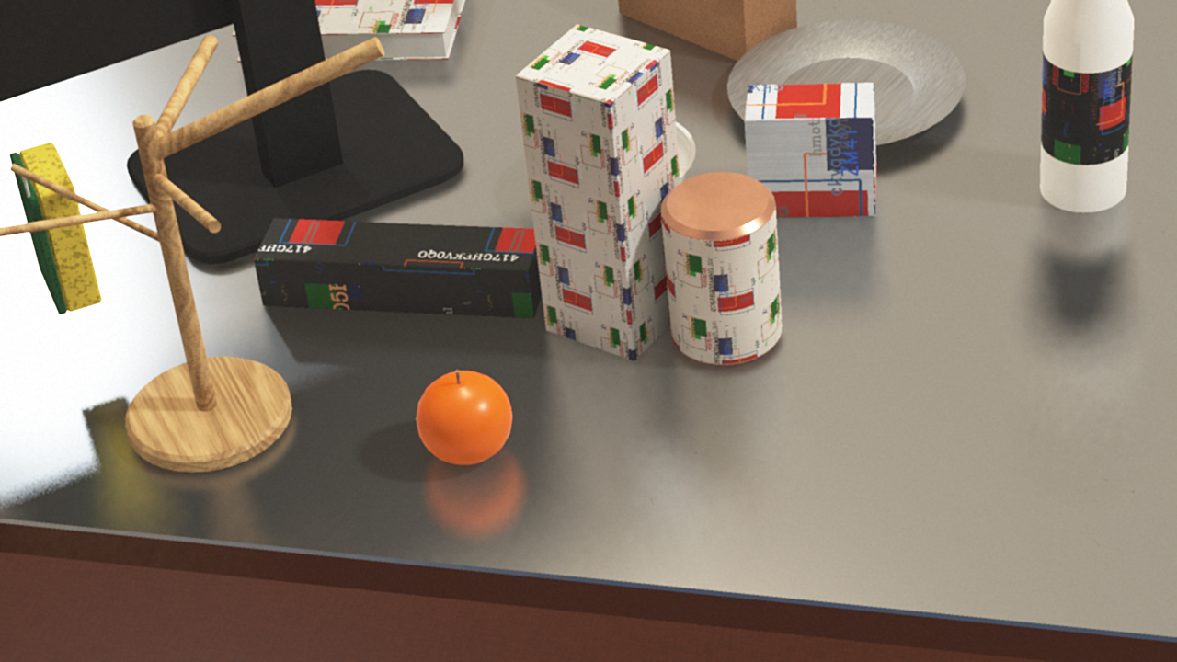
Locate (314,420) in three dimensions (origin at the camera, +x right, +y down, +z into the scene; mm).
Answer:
(-181, 59, 1746)

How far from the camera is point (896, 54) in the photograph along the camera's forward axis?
202.4 cm

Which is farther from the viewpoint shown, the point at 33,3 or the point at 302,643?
the point at 302,643

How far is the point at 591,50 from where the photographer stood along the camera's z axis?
1.692 meters

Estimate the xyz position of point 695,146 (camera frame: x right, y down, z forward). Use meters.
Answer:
(0.079, -0.136, 1.963)

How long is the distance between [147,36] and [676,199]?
16.21 inches

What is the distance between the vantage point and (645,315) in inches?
69.31

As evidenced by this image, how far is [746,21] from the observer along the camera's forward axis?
2.022 meters

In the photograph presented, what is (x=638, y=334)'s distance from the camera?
1.759 metres

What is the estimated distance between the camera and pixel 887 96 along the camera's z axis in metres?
1.987

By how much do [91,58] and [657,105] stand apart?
42.4cm

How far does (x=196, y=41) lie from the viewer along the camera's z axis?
84.45 inches

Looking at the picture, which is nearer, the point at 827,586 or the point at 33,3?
the point at 827,586

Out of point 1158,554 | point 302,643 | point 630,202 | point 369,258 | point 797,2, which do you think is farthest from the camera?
point 302,643

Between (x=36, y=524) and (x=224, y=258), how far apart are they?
0.933 ft

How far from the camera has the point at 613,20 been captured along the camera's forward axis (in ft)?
6.940

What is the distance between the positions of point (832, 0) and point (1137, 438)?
577mm

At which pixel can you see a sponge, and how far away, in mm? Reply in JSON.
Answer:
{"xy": [57, 245], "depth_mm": 1740}
